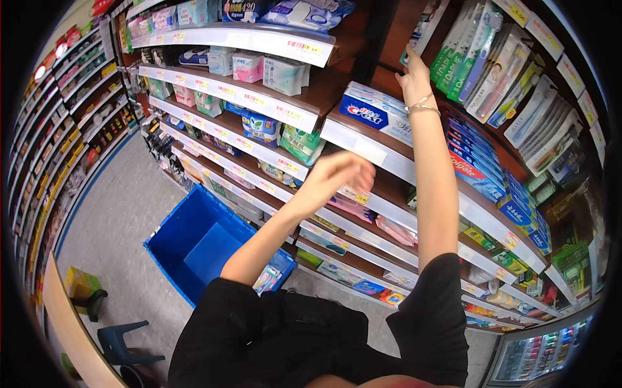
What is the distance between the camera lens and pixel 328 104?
0.393m

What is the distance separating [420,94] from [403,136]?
4.64 inches

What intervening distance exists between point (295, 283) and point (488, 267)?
1220 millimetres

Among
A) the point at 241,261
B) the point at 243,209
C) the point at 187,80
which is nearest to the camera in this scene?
the point at 241,261

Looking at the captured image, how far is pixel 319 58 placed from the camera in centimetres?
26.2

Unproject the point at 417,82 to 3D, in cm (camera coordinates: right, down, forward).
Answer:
(17.0, -17.9, 25.8)

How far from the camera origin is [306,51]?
0.262m

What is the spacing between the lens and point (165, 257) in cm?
75.2

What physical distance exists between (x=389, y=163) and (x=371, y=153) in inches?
1.61

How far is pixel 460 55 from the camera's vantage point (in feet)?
0.661

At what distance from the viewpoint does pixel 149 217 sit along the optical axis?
4.424ft

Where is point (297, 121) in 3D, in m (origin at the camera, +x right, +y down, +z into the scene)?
(-0.032, -0.146, 0.395)

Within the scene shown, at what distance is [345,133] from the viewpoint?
0.371 metres

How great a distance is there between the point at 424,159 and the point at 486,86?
8.43 inches

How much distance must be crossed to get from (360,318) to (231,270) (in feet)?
1.363

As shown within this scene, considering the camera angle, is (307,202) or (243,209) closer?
(307,202)

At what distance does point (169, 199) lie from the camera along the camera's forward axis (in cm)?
146.9

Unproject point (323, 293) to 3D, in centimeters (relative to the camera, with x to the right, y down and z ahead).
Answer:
(7.8, 74.1, 131.3)

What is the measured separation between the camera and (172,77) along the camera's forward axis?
449mm

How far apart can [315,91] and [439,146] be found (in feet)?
1.027

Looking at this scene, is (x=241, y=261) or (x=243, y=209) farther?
(x=243, y=209)

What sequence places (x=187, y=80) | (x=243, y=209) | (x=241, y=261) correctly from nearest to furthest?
(x=241, y=261), (x=187, y=80), (x=243, y=209)

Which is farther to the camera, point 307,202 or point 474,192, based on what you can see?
point 474,192
